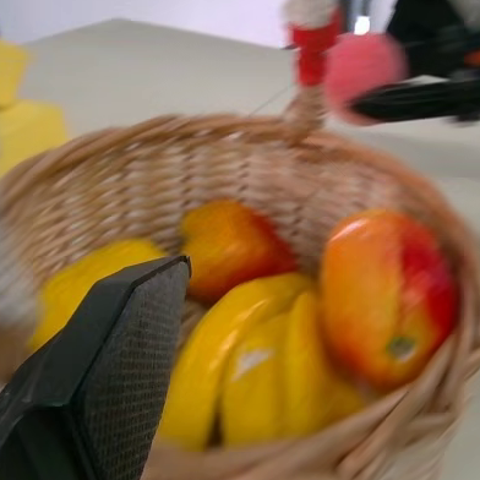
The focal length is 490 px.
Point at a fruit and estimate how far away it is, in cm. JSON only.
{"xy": [390, 296], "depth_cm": 16.9}
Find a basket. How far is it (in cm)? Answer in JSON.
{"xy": [118, 184], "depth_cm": 24.1}
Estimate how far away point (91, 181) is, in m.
0.229
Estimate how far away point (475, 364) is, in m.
0.147
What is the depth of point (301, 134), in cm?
25.1
